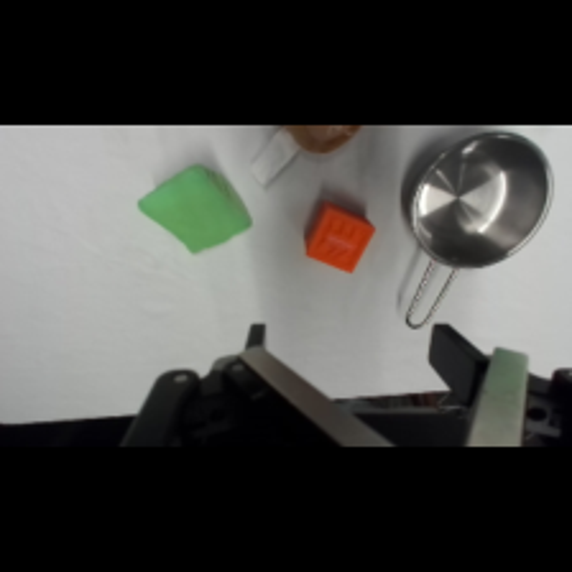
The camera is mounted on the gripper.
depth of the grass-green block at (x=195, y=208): 0.322m
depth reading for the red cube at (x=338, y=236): 0.326m
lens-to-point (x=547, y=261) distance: 0.380m
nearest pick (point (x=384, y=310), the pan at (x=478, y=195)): The pan at (x=478, y=195)
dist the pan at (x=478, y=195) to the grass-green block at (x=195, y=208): 0.315m
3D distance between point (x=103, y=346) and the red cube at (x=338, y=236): 0.378m
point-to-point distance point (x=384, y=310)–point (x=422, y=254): 0.087m
